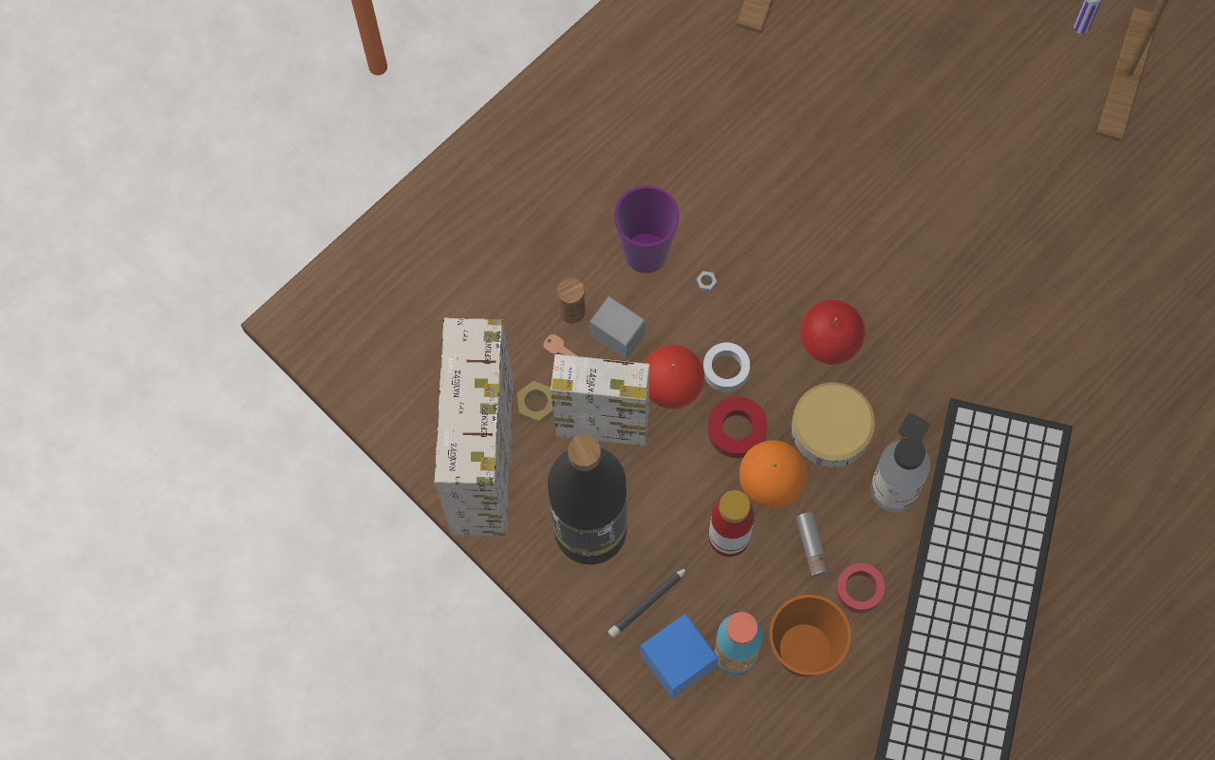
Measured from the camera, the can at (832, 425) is 2.34 meters away.
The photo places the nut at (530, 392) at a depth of 2.37 meters.
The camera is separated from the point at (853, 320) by 2.35 meters.
